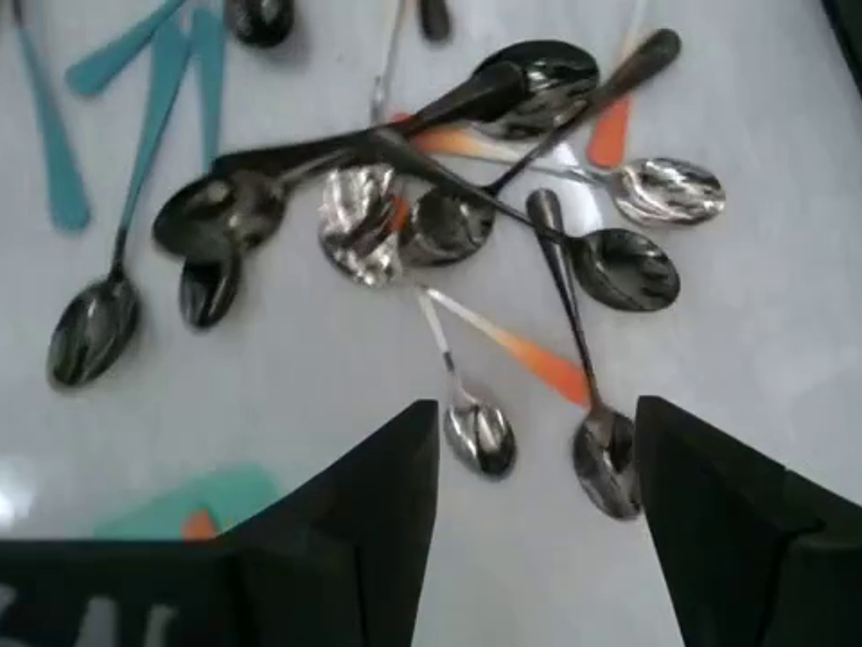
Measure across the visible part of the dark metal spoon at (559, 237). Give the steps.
True span ≈ 17.4 cm
Edges: (368, 142), (675, 295)
Apparent span = √((675 - 368)² + (295 - 142)²) = 343 px
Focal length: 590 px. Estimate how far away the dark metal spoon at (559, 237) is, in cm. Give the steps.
Distance = focal length · true span / apparent span = 590 · 17.4 / 343 = 29.9 cm
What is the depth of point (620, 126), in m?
0.293
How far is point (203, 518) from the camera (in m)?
0.327
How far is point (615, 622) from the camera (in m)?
0.314
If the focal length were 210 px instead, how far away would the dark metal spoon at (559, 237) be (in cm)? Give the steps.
Distance = focal length · true span / apparent span = 210 · 17.4 / 343 = 10.7 cm
